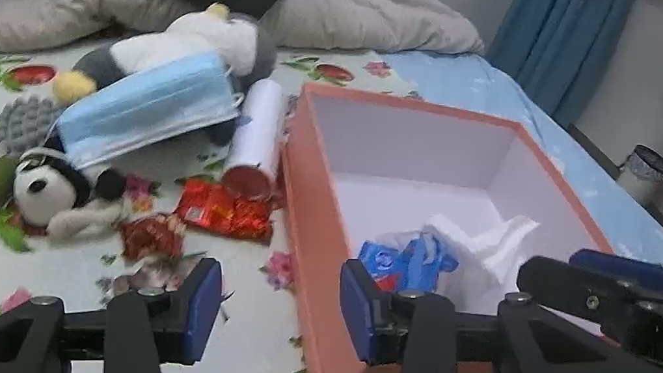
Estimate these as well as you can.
In this photo, the way the small panda plush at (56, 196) must go, left or right, to reach the blue face mask is right.
In this shot, the vertical image direction of the small panda plush with respect to the blue face mask is down.
